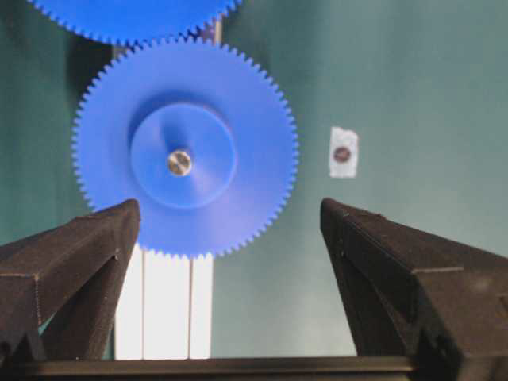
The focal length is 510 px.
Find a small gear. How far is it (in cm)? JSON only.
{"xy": [186, 130], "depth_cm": 26.6}
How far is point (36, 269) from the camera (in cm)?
10.2
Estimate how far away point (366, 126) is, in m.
0.328
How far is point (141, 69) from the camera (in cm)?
26.8
